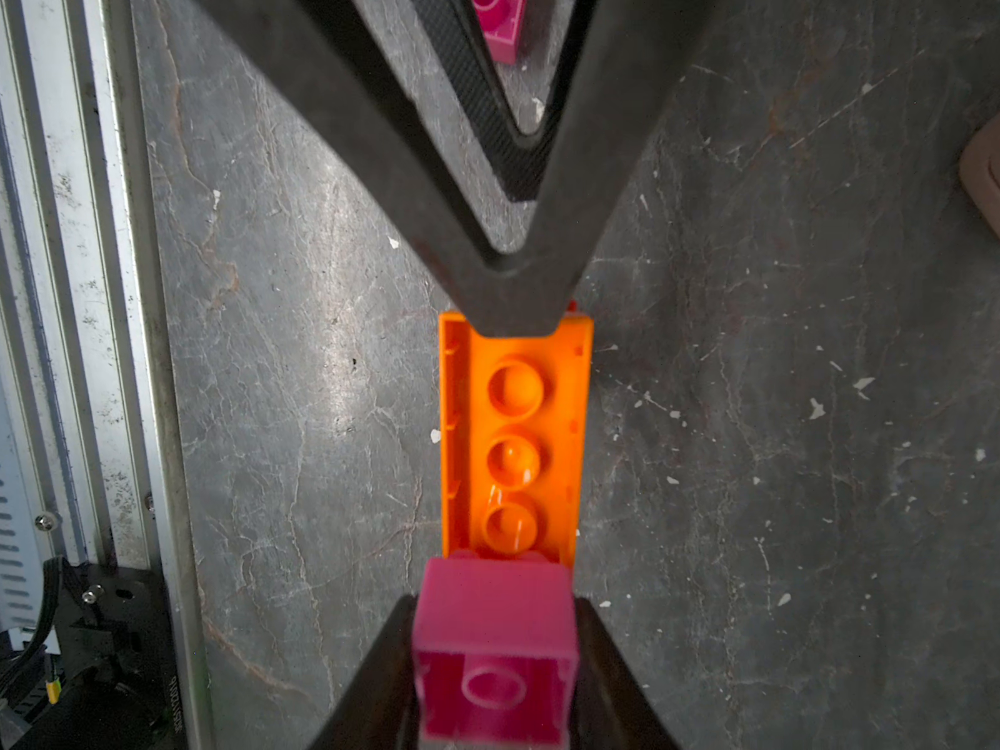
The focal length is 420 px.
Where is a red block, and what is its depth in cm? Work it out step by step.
Position in the image: (495, 620)
Endpoints: (412, 645), (578, 654)
Span in the image = √((578 - 412)² + (654 - 645)²) = 166 px
True span ≈ 3.0 cm
Distance = focal length · true span / span in the image = 420 · 3.0 / 166 = 7.6 cm
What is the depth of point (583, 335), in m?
0.084
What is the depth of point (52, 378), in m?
0.237
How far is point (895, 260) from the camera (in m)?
0.197
